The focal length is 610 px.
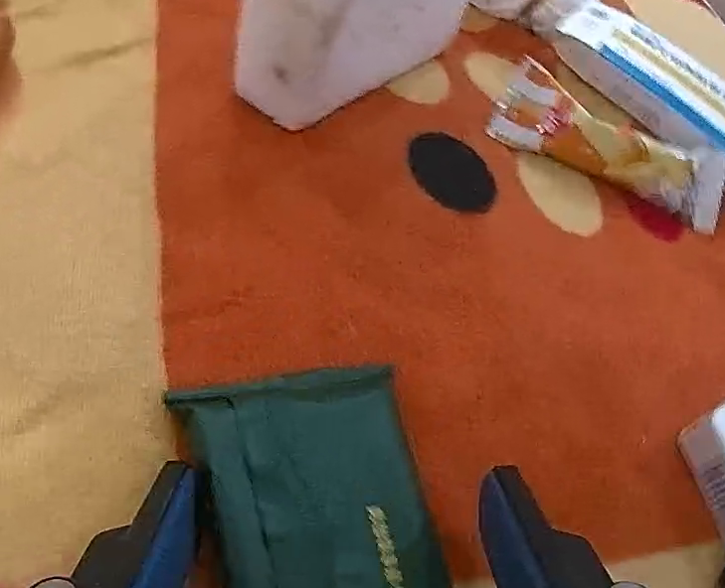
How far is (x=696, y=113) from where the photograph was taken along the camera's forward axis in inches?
7.99

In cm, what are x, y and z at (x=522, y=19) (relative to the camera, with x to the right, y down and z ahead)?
(7.0, -12.0, 24.1)

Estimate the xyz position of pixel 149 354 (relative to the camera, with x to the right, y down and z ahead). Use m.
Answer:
(-0.048, 0.013, 0.133)

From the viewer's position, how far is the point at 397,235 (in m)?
0.169

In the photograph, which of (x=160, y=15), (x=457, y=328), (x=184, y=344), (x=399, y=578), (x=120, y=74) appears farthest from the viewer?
(x=160, y=15)

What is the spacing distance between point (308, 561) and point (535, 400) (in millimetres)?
72

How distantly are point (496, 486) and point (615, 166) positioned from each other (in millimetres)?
132

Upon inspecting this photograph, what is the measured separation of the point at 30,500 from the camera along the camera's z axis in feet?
0.357

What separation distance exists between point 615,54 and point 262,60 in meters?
0.136

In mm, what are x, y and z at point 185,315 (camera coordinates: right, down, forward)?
(-42, 5, 141)

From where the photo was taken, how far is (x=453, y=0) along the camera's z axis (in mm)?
194

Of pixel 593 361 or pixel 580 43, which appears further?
pixel 580 43

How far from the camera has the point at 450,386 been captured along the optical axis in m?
0.147

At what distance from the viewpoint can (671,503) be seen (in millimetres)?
142

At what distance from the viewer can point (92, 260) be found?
0.469 feet

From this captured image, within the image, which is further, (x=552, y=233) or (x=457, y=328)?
(x=552, y=233)

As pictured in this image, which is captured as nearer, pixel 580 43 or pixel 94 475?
pixel 94 475

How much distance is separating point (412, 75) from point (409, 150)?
0.134 ft

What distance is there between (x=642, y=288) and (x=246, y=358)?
125 millimetres

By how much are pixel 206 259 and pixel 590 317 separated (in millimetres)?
108

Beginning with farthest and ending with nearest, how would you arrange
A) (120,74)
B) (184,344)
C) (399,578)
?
(120,74)
(184,344)
(399,578)

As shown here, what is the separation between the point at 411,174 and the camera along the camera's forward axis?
18.4 centimetres

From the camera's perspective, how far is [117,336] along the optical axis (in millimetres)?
134
